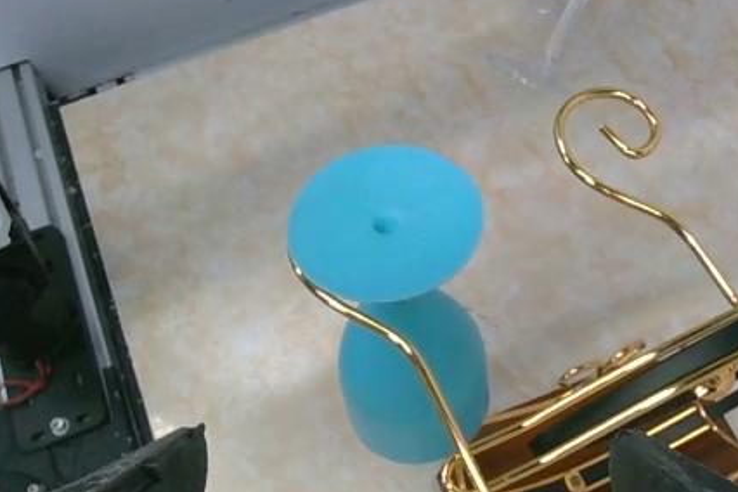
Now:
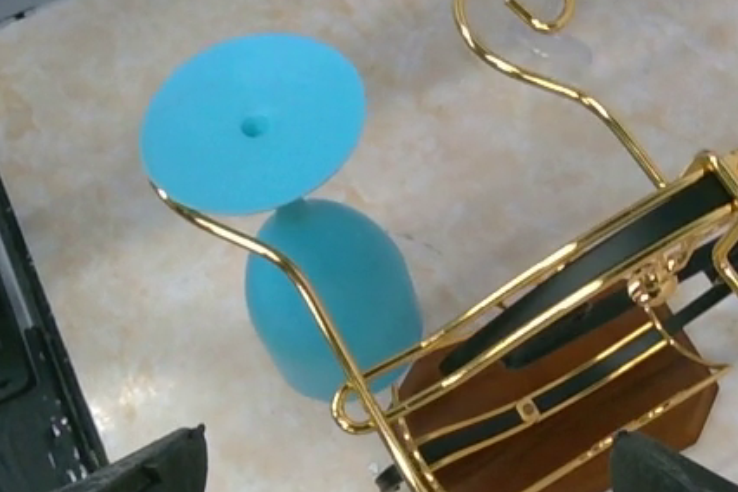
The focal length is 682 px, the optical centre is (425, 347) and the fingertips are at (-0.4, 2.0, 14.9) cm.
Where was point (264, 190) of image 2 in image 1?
[390, 281]
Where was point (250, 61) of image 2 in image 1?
[383, 169]
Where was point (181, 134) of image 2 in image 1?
[320, 226]
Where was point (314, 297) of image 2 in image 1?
[429, 376]
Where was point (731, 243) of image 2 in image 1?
out of view
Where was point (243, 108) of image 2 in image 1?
[375, 208]
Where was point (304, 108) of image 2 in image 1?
[428, 212]
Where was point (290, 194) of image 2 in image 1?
[415, 289]
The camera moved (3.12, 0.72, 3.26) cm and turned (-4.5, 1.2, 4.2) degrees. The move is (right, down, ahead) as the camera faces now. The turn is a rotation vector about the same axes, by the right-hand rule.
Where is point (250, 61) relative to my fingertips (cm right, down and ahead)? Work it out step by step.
Match in image 1: (383, 169)
Lens distortion: small
With the camera's turn undone = (383, 169) rotated by (4.5, -1.2, -4.2) degrees = (352, 114)
Shift in x = 352 - 250 = 102 px
Pixels from centre = 352 - 425 = -73 px
Depth = (focal length × move right - pixels from centre × move ahead) / shift = (682 × 3.12 - (-73) × 3.26) / 102 = (2127.84 - (-237.98)) / 102 = 2365.82 / 102 = 23.2 cm
Right of the camera = (x - centre x) × depth / focal length = (250 - 425) × 23.2 / 682 = -6.0 cm
Down from the camera = (y - centre y) × depth / focal length = (61 - 347) × 23.2 / 682 = -9.7 cm
Offset = (right, down, depth) - fingertips = (-6.0, -9.7, 23.2) - (-0.4, 2.0, 14.9) = (-5.6, -11.7, 8.3) cm
Is that point where the fingertips would close? no
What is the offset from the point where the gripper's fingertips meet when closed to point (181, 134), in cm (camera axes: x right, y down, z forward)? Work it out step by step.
Match in image 1: (320, 226)
Lens distortion: small
With the camera's turn undone = (320, 226) rotated by (4.5, -1.2, -4.2) degrees = (293, 178)
Shift in x = 293 - 181 = 112 px
Pixels from centre = 293 - 425 = -132 px
Depth = (focal length × move right - pixels from centre × move ahead) / shift = (682 × 3.12 - (-132) × 3.26) / 112 = (2127.84 - (-430.32)) / 112 = 2558.16 / 112 = 22.8 cm
Right of the camera = (x - centre x) × depth / focal length = (181 - 425) × 22.8 / 682 = -8.2 cm
Down from the camera = (y - centre y) × depth / focal length = (134 - 347) × 22.8 / 682 = -7.1 cm
Offset = (right, down, depth) - fingertips = (-8.2, -7.1, 22.8) - (-0.4, 2.0, 14.9) = (-7.8, -9.1, 7.9) cm
Is that point where the fingertips would close? no
